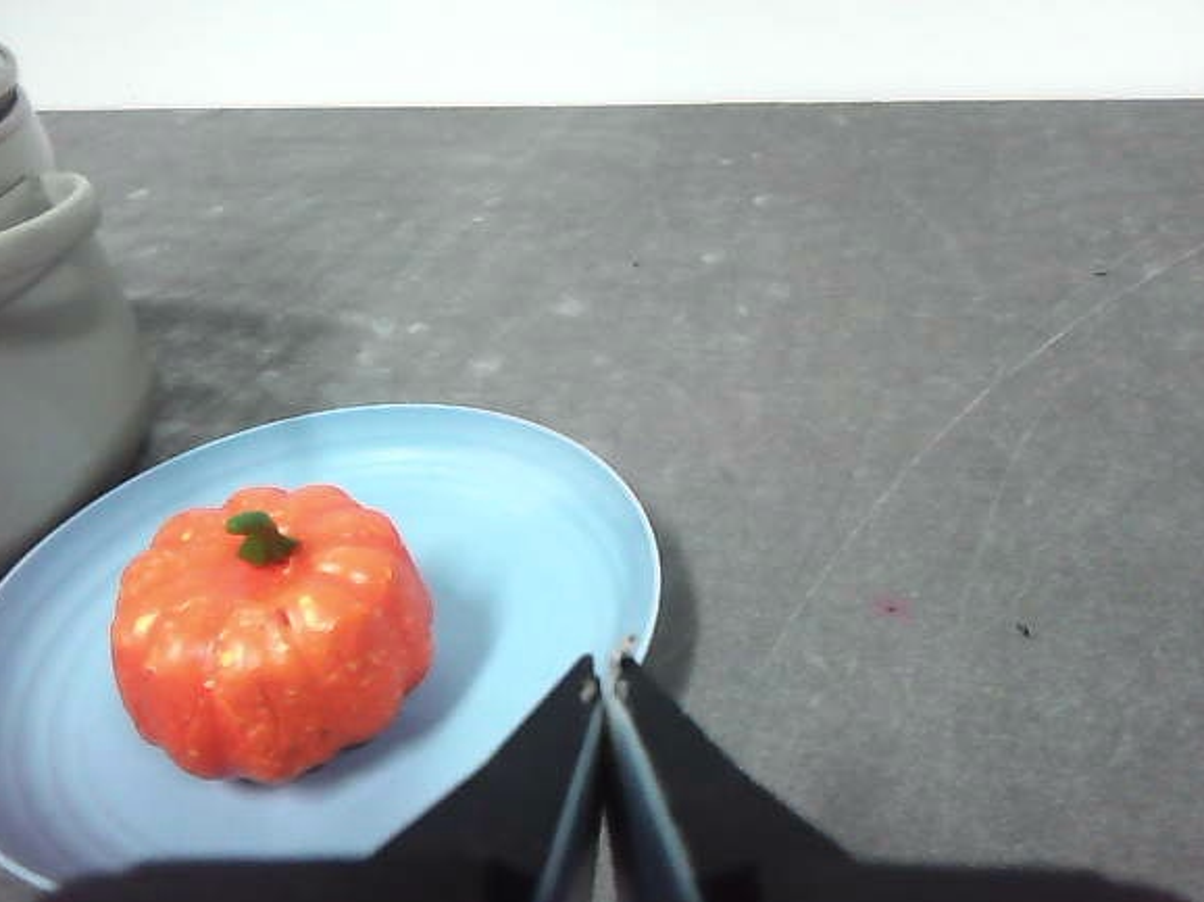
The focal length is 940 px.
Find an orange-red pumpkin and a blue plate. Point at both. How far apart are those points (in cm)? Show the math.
Orange-red pumpkin: at (271, 628), depth ≈ 22.0 cm
Blue plate: at (530, 521), depth ≈ 32.0 cm
Offset across the image ≈ 5.7 cm
Depth offset = 32.0 - 22.0 = 10.0 cm
Total distance = sqrt(offset across the image^2 + depth offset^2) = sqrt(5.7^2 + 10.0^2) = 11.5 cm
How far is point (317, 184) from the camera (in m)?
0.62
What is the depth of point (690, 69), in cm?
70.1
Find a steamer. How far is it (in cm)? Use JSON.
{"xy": [5, 376], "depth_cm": 27.8}
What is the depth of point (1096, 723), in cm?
24.8
